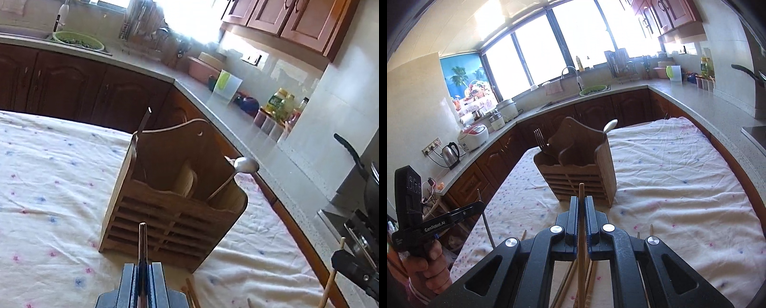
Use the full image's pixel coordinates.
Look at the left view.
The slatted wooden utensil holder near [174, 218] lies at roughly 0.29 m from the camera.
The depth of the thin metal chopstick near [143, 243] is 0.13 m.
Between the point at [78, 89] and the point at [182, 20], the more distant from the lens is the point at [182, 20].
